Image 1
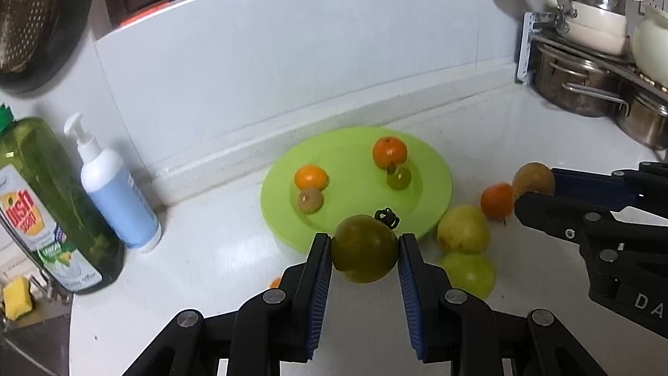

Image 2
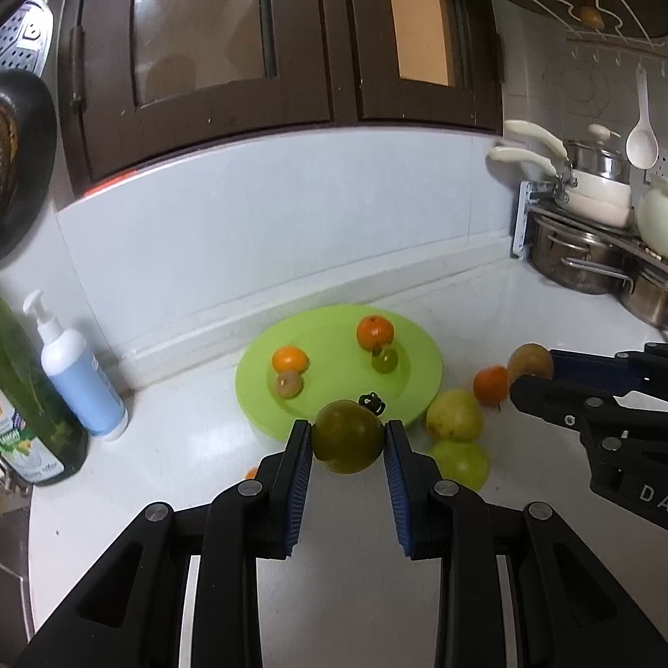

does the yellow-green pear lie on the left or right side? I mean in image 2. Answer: right
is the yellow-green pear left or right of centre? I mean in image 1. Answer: right
